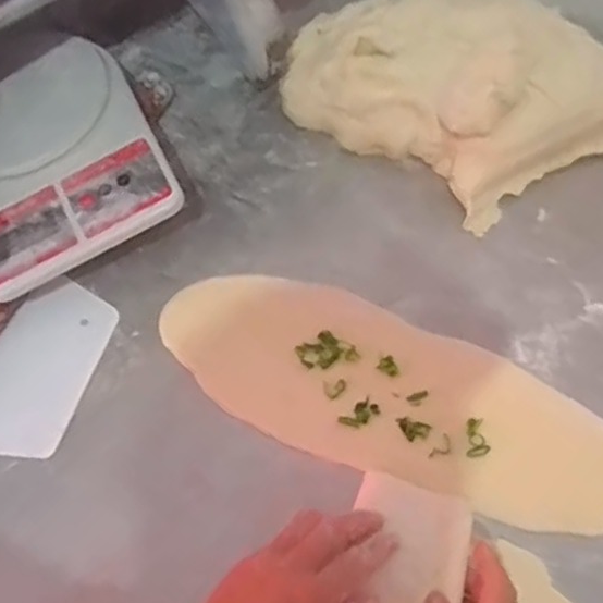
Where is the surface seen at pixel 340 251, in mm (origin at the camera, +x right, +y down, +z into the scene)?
(31, -39, 575)

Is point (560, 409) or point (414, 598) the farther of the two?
point (560, 409)

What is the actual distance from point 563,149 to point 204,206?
0.293m

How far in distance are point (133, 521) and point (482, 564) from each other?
245 millimetres

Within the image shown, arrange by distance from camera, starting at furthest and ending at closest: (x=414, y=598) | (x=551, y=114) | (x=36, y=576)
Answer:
(x=551, y=114)
(x=36, y=576)
(x=414, y=598)

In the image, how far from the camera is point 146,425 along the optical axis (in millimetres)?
531

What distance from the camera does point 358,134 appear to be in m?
0.589

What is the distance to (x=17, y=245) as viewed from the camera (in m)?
0.532

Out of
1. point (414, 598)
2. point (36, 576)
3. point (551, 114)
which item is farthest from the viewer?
point (551, 114)

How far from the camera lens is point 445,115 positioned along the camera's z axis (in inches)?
21.41

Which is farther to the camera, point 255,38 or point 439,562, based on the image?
point 255,38

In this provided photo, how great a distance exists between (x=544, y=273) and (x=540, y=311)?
3.3 cm

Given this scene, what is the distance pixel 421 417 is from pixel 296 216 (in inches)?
7.65

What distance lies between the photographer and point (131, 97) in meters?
0.570

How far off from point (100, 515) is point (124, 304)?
6.26 inches

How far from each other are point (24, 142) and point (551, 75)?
398 mm

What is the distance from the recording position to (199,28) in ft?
2.175

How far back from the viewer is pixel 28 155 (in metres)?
0.560

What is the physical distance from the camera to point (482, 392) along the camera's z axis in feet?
1.708

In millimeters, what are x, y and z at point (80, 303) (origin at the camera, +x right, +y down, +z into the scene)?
(-168, 2, 568)

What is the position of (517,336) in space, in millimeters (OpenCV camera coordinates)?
(167, 27, 545)

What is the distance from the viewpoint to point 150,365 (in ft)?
1.793
